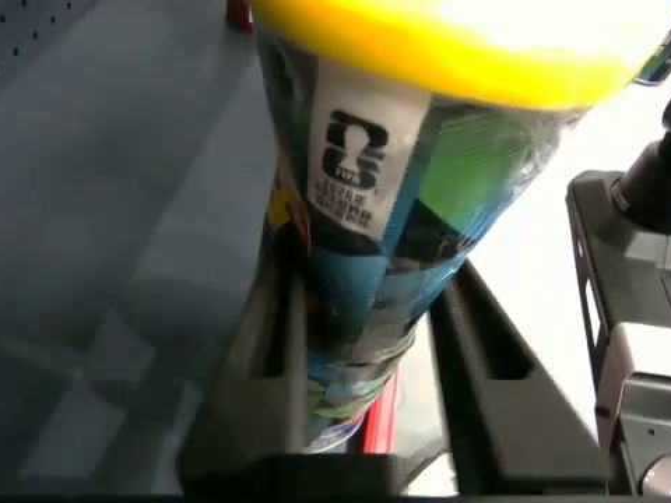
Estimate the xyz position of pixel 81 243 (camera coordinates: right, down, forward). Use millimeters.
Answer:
(-146, -4, 265)

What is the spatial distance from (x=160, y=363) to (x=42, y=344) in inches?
2.29

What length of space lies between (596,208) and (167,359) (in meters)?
0.48

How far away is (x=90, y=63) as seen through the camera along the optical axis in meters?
0.36

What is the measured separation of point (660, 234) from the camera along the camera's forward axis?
479 mm

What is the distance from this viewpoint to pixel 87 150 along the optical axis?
309 millimetres

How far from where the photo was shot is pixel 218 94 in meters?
0.37

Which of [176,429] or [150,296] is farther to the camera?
[150,296]

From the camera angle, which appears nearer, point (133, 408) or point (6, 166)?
point (133, 408)

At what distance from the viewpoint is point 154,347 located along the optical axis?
0.777ft

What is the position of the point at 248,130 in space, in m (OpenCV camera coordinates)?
(-0.065, -0.089, 0.347)

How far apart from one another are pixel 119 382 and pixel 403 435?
0.485 ft

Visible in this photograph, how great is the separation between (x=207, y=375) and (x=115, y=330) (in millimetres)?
54

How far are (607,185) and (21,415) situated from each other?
57.1cm

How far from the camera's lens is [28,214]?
27.1cm

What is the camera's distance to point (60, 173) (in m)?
0.29

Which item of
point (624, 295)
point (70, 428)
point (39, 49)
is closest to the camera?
point (70, 428)

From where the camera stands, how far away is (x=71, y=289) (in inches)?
9.74

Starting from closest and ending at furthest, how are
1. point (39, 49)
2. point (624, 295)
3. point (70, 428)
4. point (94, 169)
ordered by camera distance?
point (70, 428) → point (94, 169) → point (39, 49) → point (624, 295)

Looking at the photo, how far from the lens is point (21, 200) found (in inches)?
10.86

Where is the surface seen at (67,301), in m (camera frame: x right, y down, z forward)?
(-0.142, 0.027, 0.243)

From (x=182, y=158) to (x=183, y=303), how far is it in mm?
115

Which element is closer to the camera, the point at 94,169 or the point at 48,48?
the point at 94,169
